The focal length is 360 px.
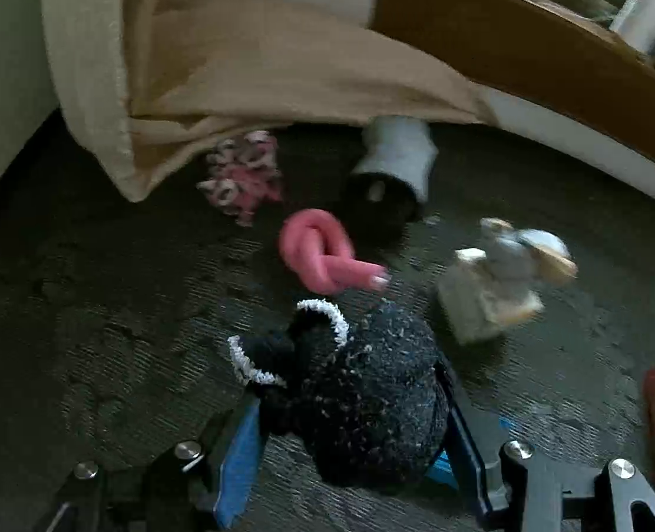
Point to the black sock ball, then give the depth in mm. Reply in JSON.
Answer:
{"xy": [372, 401], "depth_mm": 84}

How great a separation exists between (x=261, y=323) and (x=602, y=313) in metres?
0.287

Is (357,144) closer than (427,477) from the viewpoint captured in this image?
No

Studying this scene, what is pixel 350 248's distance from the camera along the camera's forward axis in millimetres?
263

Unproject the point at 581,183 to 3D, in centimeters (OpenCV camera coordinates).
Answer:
(29.0, -10.1, 33.7)

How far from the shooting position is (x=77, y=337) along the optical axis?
0.209 meters

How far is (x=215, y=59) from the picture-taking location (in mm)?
265

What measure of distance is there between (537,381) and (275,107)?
0.983ft

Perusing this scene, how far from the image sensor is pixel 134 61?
0.726ft

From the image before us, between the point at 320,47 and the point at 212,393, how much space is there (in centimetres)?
28.7

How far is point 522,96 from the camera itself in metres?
0.327

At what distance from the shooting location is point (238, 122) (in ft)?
0.946

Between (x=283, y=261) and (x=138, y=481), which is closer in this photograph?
(x=138, y=481)

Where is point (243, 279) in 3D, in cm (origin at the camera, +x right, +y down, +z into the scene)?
(-5.7, 0.9, 24.3)

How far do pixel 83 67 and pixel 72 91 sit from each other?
31 millimetres

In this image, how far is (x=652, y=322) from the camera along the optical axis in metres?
0.252

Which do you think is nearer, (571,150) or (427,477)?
(427,477)

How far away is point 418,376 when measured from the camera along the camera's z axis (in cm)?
9.0

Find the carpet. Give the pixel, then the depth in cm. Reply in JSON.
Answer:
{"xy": [83, 313], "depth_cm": 21.9}
